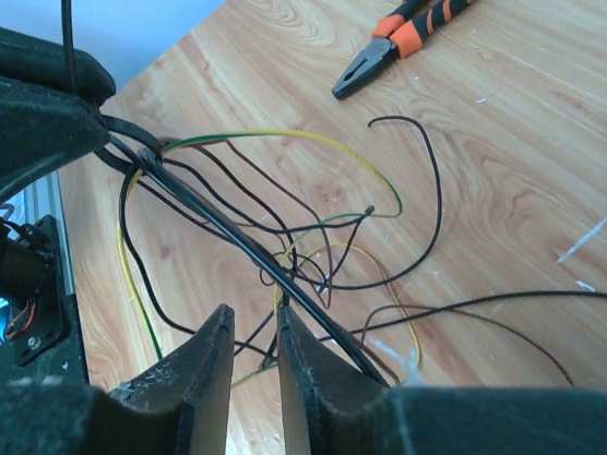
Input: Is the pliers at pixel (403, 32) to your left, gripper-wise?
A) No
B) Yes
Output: A)
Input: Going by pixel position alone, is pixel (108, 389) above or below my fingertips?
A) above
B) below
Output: B)
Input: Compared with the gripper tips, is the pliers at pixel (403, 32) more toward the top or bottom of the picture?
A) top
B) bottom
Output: A)
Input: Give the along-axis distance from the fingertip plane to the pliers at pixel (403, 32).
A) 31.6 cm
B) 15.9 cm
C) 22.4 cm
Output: A)
